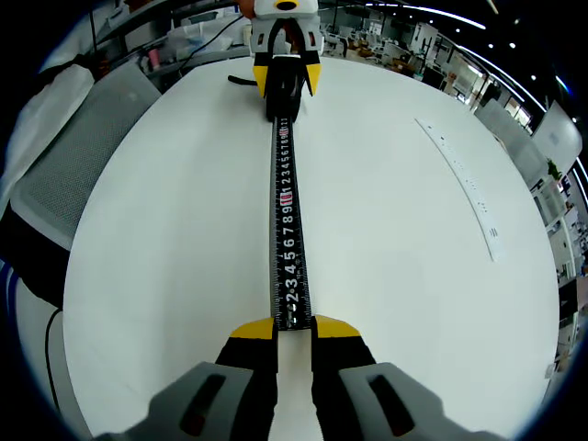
Looking at this photo, what's the depth of the case seen at (284, 84)? 188 millimetres
Which is closer: the surface at (448, 220), the surface at (420, 139)? The surface at (448, 220)
Which object lies further away from the lens, the surface at (379, 73) or the surface at (163, 358)? The surface at (379, 73)
How far is the surface at (434, 104) from where the picture was taken? 384 millimetres
i need the depth for the surface at (268, 264) 146 millimetres
Check whether the distance from the camera to the surface at (168, 280) exceeds 70 millimetres. Yes
